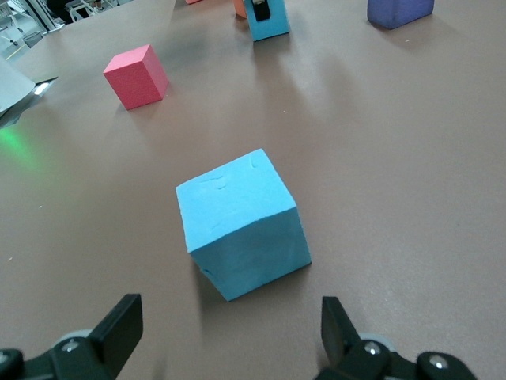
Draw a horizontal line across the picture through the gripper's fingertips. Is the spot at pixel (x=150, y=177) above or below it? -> above
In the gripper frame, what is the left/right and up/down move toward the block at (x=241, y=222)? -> right by 0.4 cm, up by 4.2 cm
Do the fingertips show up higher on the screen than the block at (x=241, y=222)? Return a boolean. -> false
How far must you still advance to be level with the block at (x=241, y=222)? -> approx. 0.8 cm
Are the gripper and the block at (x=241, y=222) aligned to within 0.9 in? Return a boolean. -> false
